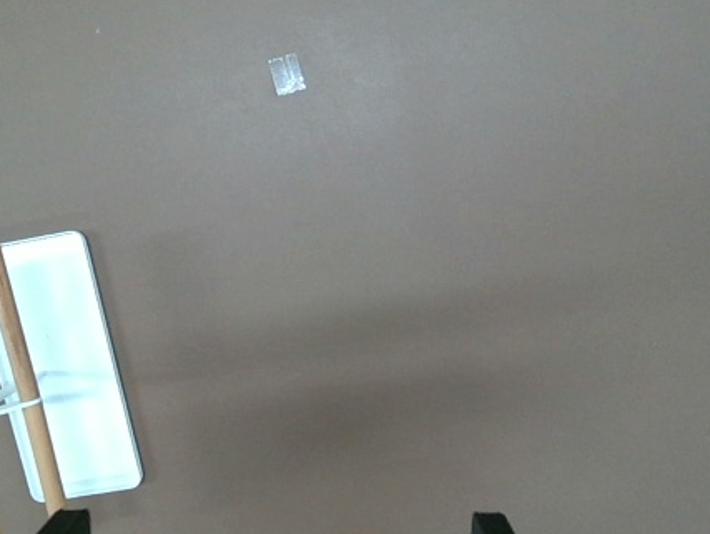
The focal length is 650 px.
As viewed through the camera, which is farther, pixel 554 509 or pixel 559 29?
pixel 554 509

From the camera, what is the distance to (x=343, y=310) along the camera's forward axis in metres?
0.561

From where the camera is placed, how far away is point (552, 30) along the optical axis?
533mm

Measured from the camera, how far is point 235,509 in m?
0.584

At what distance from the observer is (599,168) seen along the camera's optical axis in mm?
548

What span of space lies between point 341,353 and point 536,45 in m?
0.303

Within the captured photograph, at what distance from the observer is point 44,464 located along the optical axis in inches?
18.51

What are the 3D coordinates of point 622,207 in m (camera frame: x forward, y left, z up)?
(0.552, -0.224, 0.050)

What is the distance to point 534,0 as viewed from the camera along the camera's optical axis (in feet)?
1.737

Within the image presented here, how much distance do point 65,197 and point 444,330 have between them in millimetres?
348

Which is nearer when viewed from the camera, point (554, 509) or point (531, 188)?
point (531, 188)

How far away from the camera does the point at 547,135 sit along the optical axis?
1.784 feet

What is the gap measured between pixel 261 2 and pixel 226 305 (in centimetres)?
25.4

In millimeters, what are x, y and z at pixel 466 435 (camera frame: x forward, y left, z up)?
(577, -99, -150)

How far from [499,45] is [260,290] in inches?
11.19

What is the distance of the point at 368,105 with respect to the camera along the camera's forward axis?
53.9cm

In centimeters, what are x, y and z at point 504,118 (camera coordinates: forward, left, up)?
(54.1, -12.3, 12.2)

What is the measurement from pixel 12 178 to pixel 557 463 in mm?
542

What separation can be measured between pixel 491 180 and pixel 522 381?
17.8cm

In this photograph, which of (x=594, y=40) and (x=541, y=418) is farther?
(x=541, y=418)

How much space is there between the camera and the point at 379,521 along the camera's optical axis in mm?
587
